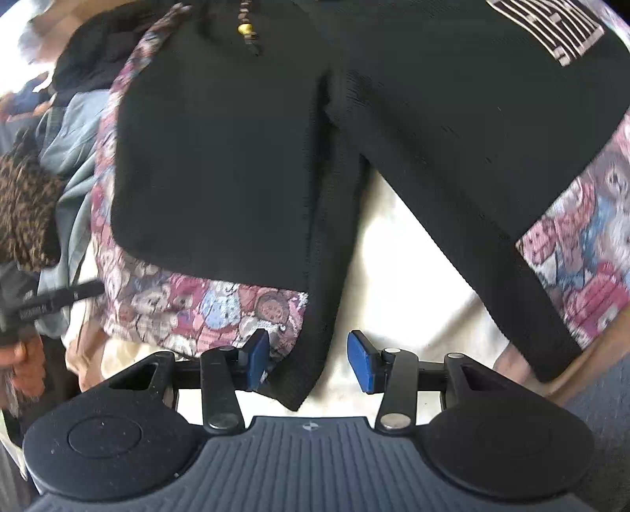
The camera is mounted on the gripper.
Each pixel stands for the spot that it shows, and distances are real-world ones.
(1) How far is it from pixel (x=64, y=242) over to pixel (x=69, y=201)?
Solution: About 6cm
(2) Compare pixel (x=196, y=240) with pixel (x=298, y=217): which one is closer to the camera?
Solution: Pixel (x=298, y=217)
(3) Which is nearer in depth, pixel (x=510, y=440) or pixel (x=327, y=110)?
Solution: Pixel (x=510, y=440)
(4) Camera-to-pixel (x=64, y=242) range?
Solution: About 31cm
(5) Measure how far pixel (x=327, y=110) and pixel (x=196, y=240) are from each other.
Solution: About 13cm
(6) Depth to pixel (x=77, y=385), please.
Solution: About 34cm
(7) Distance from pixel (x=77, y=385) to pixel (x=298, y=217)?
Solution: About 48cm
